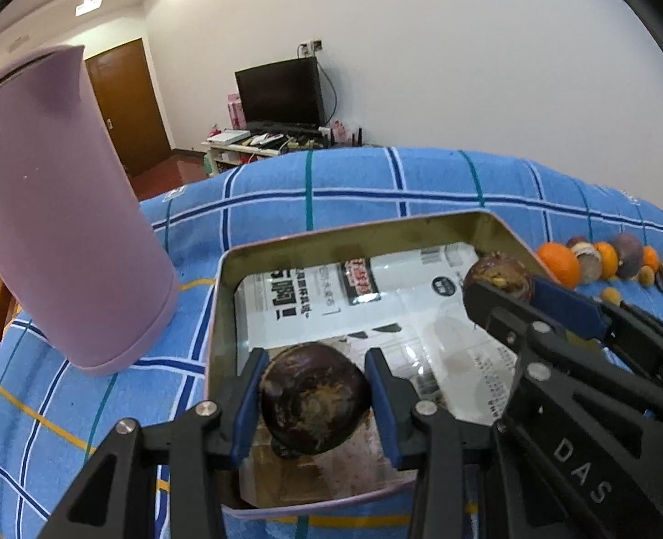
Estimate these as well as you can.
distance camera to the tin tray at pixel 351,240 (inches) ... 7
